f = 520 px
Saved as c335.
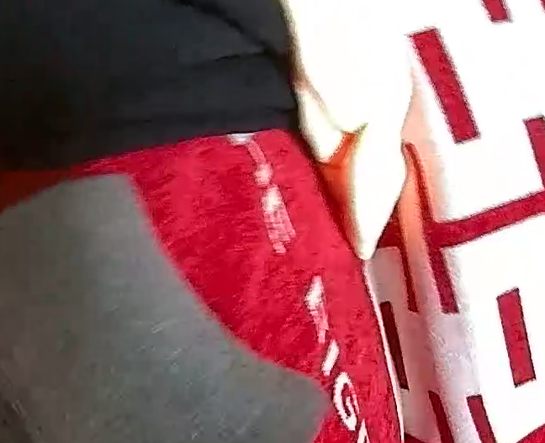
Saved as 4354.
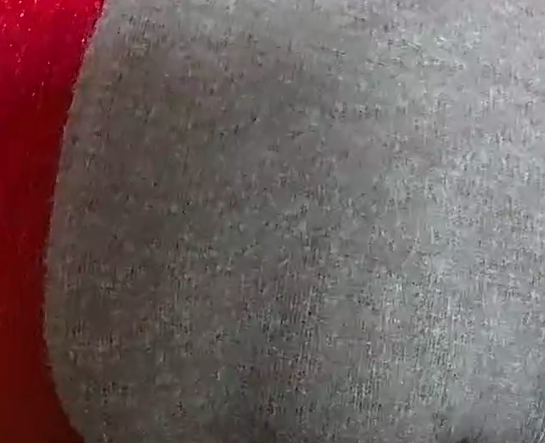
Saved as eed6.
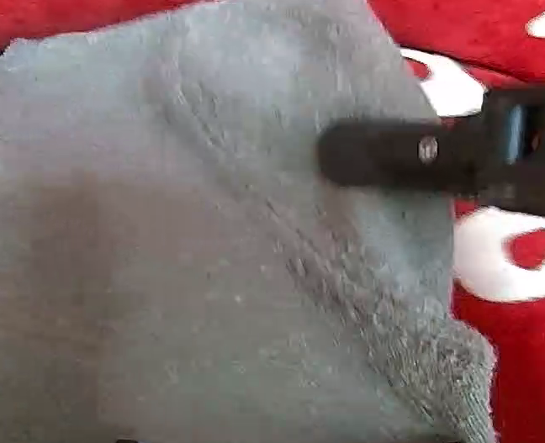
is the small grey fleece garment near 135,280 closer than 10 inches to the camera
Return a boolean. True
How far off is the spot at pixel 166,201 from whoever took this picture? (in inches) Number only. 6.6
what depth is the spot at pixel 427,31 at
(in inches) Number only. 12.1
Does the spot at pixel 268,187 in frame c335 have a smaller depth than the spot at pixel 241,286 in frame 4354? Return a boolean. False
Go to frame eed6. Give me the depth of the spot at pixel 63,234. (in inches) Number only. 6.2
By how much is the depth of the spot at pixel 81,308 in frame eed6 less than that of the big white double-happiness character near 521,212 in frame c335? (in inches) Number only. 7.1
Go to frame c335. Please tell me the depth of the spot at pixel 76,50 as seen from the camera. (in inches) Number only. 5.0
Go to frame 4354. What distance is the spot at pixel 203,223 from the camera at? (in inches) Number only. 3.7
